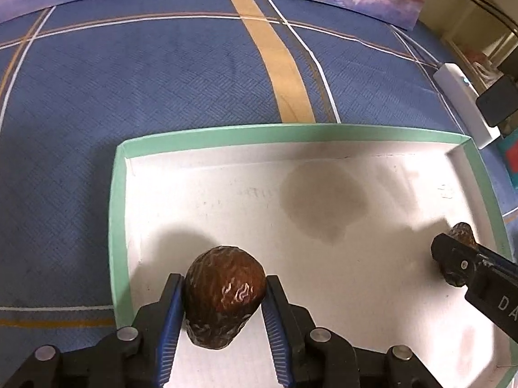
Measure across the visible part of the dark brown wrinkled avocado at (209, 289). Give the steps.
True span: about 3.0 cm
Edge pixels: (187, 272), (247, 319)
Span in the image = sqrt((247 - 187)^2 + (319 - 272)^2) = 76 px
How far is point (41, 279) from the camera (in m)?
0.120
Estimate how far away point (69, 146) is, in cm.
14.5
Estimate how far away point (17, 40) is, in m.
0.175
